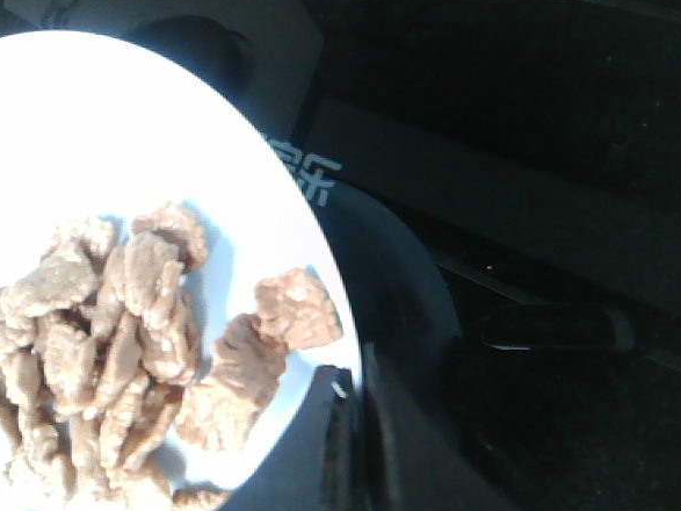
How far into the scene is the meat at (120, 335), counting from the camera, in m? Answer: The meat at (120, 335) sits about 0.146 metres away.
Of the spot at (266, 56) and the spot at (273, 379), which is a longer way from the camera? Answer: The spot at (266, 56), I'd say.
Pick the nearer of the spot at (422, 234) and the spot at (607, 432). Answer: Should be the spot at (607, 432).
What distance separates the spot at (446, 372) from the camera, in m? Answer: Roughly 0.164 metres.
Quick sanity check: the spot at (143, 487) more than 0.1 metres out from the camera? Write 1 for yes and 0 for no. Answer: 1
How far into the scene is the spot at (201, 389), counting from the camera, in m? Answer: 0.143 metres from the camera.
